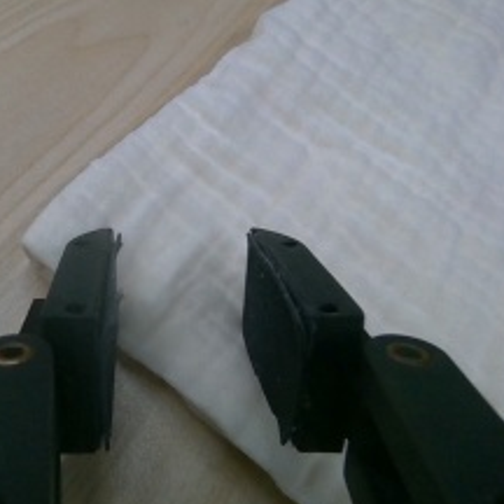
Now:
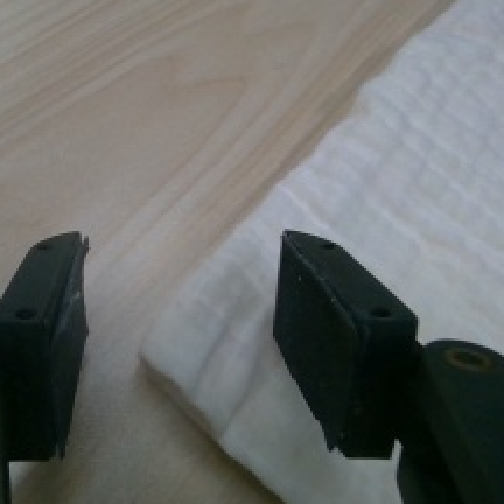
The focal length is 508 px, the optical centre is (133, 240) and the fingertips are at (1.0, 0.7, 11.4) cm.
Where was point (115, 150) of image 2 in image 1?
[14, 107]
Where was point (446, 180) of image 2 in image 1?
[337, 90]
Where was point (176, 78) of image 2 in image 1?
[78, 38]
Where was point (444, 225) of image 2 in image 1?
[332, 129]
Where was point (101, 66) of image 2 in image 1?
[4, 31]
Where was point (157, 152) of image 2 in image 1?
[56, 106]
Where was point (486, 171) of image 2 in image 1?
[377, 84]
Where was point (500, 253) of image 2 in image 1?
[385, 153]
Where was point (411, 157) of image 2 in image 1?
[302, 70]
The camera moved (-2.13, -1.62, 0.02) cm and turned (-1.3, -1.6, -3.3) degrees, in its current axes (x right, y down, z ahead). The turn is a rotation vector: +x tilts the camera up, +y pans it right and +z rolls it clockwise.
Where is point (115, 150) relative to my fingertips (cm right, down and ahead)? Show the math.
Match in image 1: (14, 107)
Lens distortion: small
Without the rotation = (14, 107) rotated by (1.3, 1.6, 3.3) degrees = (36, 89)
Parallax in x = 36 - 115 = -79 px
Pixels from centre = 36 - 133 = -97 px
Depth = (focal length × move right - pixels from centre × move ahead) / parallax = (508 × (-2.13) - (-97) × 0.02) / (-79) = (-1082.04 - (-1.94)) / (-79) = -1080.1 / (-79) = 13.7 cm
Right of the camera = (x - centre x) × depth / focal length = (115 - 133) × 13.7 / 508 = -0.5 cm
Down from the camera = (y - centre y) × depth / focal length = (150 - 240) × 13.7 / 508 = -2.4 cm
From the fingertips = (right, down, depth) - fingertips = (-0.5, -2.4, 13.7) - (1.0, 0.7, 11.4) = (-1.5, -3.1, 2.3) cm
Between the fingers? no
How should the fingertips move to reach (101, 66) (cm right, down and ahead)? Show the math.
Match in image 1: (4, 31)
Lens distortion: small
Without the rotation = (4, 31) rotated by (1.3, 1.6, 3.3) degrees = (30, 12)
Parallax in x = 30 - 101 = -71 px
Pixels from centre = 30 - 133 = -103 px
Depth = (focal length × move right - pixels from centre × move ahead) / parallax = (508 × (-2.13) - (-103) × 0.02) / (-71) = (-1082.04 - (-2.06)) / (-71) = -1079.98 / (-71) = 15.2 cm
Right of the camera = (x - centre x) × depth / focal length = (101 - 133) × 15.2 / 508 = -1.0 cm
Down from the camera = (y - centre y) × depth / focal length = (66 - 240) × 15.2 / 508 = -5.2 cm
From the fingertips = (right, down, depth) - fingertips = (-1.0, -5.2, 15.2) - (1.0, 0.7, 11.4) = (-2.0, -5.9, 3.8) cm
Between the fingers? no
